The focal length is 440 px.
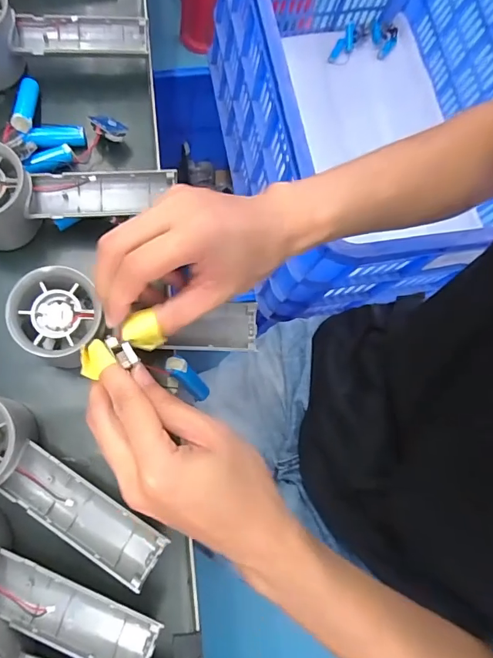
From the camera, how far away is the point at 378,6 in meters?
0.86

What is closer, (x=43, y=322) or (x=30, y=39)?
(x=43, y=322)

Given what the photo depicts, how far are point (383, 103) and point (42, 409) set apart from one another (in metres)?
0.88

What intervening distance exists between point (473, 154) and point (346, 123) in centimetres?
62.0

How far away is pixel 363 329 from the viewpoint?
48.2 centimetres

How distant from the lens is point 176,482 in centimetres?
21.3

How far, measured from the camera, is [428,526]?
1.092 ft

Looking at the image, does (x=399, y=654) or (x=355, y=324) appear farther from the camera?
(x=355, y=324)

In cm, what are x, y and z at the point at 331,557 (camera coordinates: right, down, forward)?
(4.2, 12.8, 25.4)

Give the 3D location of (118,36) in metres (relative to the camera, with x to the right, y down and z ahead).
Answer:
(-0.106, -0.231, 0.335)

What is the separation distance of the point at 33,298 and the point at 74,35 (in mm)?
224

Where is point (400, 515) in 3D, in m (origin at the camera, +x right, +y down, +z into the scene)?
(0.110, 0.142, 0.357)

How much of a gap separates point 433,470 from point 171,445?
20.4cm

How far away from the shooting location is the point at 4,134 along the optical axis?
11.96 inches

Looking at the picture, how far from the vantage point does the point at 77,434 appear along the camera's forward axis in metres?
0.29

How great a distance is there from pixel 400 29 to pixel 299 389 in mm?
772

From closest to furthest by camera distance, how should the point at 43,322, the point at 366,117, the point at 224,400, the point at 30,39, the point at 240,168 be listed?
1. the point at 43,322
2. the point at 30,39
3. the point at 224,400
4. the point at 240,168
5. the point at 366,117

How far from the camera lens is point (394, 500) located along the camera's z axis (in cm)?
36.3

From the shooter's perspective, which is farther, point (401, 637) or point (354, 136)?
point (354, 136)

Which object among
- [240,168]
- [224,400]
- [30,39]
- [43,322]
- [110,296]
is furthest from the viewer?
[240,168]

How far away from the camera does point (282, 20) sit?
836mm

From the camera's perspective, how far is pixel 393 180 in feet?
1.09

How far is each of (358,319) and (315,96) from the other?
1.871 ft
